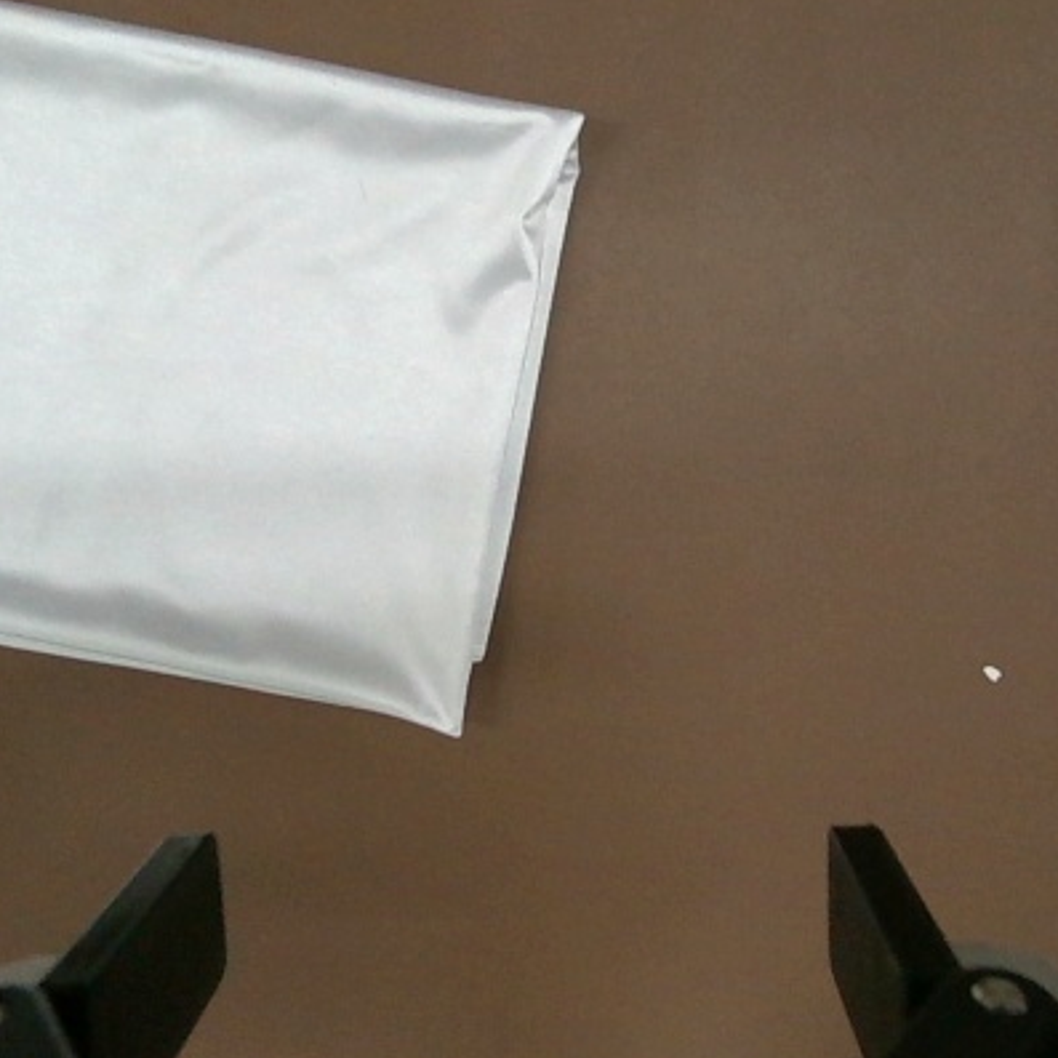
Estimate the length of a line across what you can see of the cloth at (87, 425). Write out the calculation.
Real size ≈ 34.7 cm
Endpoints: (45, 647), (163, 35)
Apparent size = sqrt((163 - 45)^2 + (647 - 35)^2) = 623 px
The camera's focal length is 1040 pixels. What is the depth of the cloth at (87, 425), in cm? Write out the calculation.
Depth = focal length * real size / apparent size = 1040 * 34.7 / 623 = 57.9 cm
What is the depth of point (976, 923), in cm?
61.0
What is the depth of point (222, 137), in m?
0.562
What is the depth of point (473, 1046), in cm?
61.6
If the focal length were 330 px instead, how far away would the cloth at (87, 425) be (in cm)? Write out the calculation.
Depth = focal length * real size / apparent size = 330 * 34.7 / 623 = 18.4 cm
